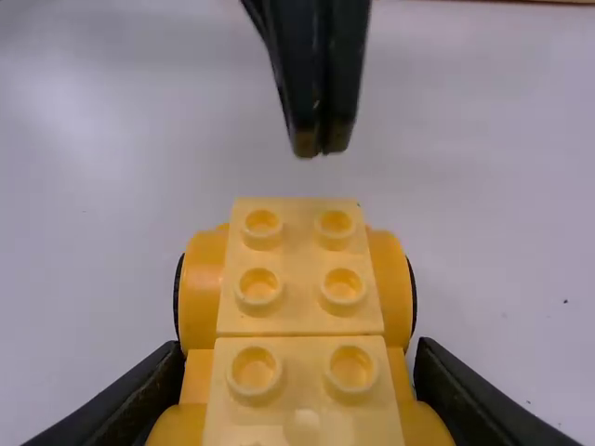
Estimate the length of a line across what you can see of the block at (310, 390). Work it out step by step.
Actual size ≈ 3.2 cm
Opposite edges: (210, 390), (393, 390)
Size in pixels = 393 - 210 = 183 px
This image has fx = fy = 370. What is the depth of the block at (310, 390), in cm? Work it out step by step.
Depth = focal length · actual size / size in pixels = 370 · 3.2 / 183 = 6.5 cm
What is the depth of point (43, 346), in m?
0.11
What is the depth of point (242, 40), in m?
0.26
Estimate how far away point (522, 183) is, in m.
0.16
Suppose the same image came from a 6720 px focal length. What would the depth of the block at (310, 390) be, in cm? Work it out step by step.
Depth = focal length · actual size / size in pixels = 6720 · 3.2 / 183 = 117.5 cm
